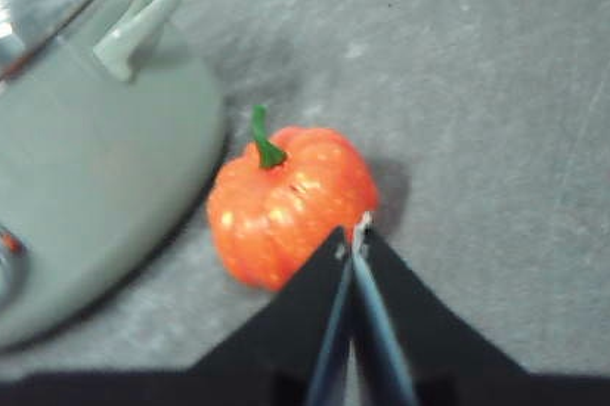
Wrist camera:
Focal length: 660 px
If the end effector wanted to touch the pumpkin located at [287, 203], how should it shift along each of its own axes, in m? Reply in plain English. The fingertips will meet the pumpkin located at [287, 203] after a gripper-frame move of 0.029 m to the left, 0.070 m down and 0.144 m forward.
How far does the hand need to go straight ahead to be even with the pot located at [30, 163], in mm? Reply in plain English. The forward offset of the pot located at [30, 163] from the gripper's fingertips along the tool axis is 184 mm.
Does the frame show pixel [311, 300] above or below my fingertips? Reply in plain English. In the frame, pixel [311, 300] is below the fingertips.
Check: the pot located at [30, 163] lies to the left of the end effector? yes
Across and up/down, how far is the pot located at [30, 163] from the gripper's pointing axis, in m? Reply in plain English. The in-plane displacement from the gripper axis to the pot located at [30, 163] amounts to 0.159 m to the left and 0.070 m down.
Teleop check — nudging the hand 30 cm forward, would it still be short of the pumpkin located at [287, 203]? no
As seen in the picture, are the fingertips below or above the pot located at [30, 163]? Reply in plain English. The fingertips appear below the pot located at [30, 163] in the picture.
